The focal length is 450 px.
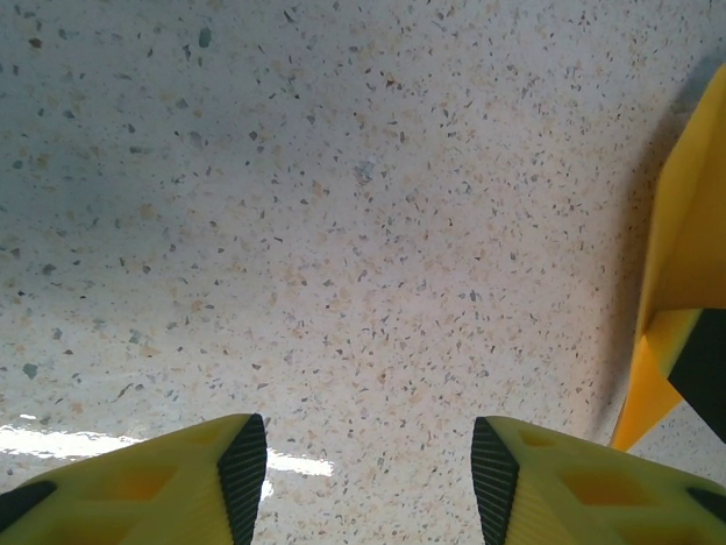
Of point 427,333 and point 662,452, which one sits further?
point 662,452

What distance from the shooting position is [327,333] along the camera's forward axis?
0.540 ft

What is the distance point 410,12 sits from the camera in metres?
0.16

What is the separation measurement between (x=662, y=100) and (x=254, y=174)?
212 millimetres

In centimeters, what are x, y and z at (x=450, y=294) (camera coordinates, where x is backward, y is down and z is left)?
(-18.7, 0.9, -3.6)

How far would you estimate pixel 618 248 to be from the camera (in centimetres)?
23.3

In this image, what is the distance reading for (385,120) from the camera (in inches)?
6.27

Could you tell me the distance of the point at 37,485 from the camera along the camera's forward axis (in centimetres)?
6.3

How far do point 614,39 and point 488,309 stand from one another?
136 mm

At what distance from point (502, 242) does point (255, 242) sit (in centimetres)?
10.6

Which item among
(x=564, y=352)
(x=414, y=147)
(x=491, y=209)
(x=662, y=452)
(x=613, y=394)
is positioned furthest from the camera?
(x=662, y=452)

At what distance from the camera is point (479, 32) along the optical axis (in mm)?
170

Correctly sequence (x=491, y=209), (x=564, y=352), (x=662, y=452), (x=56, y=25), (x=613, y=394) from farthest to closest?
(x=662, y=452) → (x=613, y=394) → (x=564, y=352) → (x=491, y=209) → (x=56, y=25)

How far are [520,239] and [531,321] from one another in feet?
0.14

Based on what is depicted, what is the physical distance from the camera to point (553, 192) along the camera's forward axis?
20.4 cm

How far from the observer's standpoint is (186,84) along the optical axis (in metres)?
0.13

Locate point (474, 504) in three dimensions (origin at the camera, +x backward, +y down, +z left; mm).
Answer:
(-219, 113, -54)

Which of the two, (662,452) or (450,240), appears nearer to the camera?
(450,240)

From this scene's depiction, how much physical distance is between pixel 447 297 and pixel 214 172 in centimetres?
10.2

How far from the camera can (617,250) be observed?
233 millimetres

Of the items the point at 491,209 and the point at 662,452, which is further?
the point at 662,452

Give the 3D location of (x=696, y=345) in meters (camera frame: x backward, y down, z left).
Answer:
(-0.195, 0.032, -0.145)
